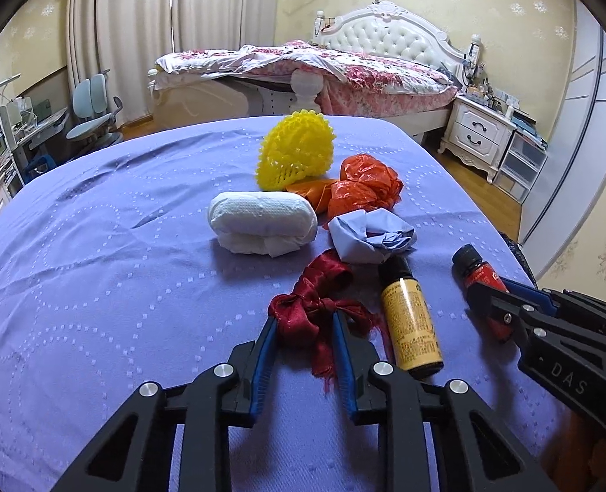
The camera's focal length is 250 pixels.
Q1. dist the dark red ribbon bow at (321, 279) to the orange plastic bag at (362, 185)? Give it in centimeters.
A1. 7.2

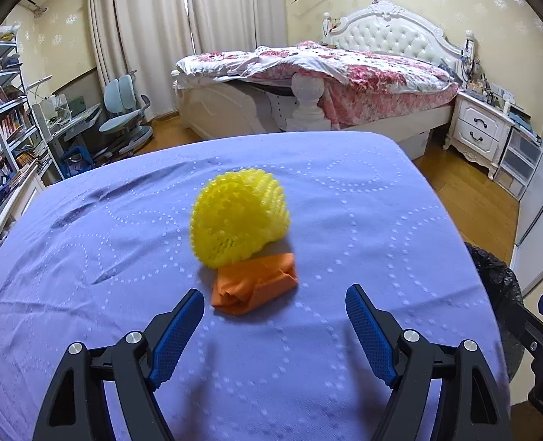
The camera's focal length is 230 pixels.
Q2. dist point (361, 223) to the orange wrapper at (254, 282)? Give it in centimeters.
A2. 10.0

